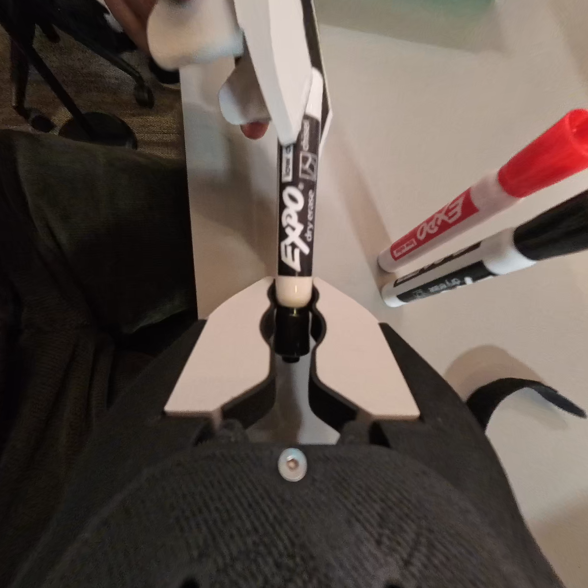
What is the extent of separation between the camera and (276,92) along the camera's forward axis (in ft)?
0.281

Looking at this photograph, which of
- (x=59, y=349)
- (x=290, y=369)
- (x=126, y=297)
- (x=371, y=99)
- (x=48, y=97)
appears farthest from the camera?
(x=48, y=97)

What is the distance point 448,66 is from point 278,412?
0.355 meters

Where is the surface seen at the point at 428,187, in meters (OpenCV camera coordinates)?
(0.114, -0.091, 0.210)

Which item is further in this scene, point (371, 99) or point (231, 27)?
point (371, 99)

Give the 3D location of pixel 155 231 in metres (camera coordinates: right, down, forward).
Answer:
(-0.143, -0.065, 0.255)

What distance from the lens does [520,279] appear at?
8.08 inches

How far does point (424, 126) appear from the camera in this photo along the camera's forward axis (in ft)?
0.736

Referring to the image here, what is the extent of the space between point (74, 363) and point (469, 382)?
309mm

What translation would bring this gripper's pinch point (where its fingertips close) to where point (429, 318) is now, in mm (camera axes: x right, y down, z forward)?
(101, 25, 38)

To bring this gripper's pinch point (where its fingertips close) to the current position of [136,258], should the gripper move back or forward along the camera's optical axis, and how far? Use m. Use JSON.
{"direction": "forward", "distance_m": 0.102}

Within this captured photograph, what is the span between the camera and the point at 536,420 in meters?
0.180

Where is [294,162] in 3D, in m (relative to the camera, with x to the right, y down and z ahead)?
(0.000, -0.053, 0.099)

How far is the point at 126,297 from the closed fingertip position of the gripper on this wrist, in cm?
19.8

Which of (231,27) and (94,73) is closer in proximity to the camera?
(231,27)

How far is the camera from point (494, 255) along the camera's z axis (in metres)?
0.099

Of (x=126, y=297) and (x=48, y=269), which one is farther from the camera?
(x=126, y=297)

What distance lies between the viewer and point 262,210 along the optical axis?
181mm

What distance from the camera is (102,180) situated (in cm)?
23.9

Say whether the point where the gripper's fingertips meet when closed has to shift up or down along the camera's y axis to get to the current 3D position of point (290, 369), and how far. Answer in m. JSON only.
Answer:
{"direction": "down", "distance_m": 0.056}

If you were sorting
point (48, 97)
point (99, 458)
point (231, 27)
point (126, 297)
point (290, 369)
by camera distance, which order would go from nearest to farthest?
1. point (99, 458)
2. point (231, 27)
3. point (290, 369)
4. point (126, 297)
5. point (48, 97)

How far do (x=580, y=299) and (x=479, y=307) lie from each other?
0.102m

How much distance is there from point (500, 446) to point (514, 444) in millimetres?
11

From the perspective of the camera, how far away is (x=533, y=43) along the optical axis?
0.277 meters

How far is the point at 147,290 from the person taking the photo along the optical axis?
260mm

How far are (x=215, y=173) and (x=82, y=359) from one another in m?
0.190

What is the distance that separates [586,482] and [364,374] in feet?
0.784
